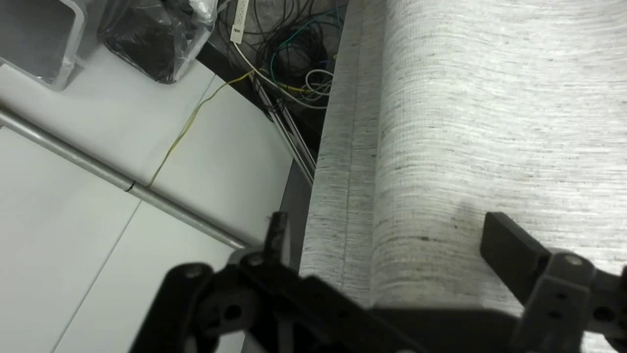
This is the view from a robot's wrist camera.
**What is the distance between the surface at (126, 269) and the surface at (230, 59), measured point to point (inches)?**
50 in

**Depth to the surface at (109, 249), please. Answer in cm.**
120 cm

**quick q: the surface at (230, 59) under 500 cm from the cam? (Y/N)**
Y

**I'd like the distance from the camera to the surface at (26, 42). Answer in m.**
1.14 m

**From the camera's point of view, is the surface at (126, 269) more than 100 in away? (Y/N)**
N

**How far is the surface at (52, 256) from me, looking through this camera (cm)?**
109 cm

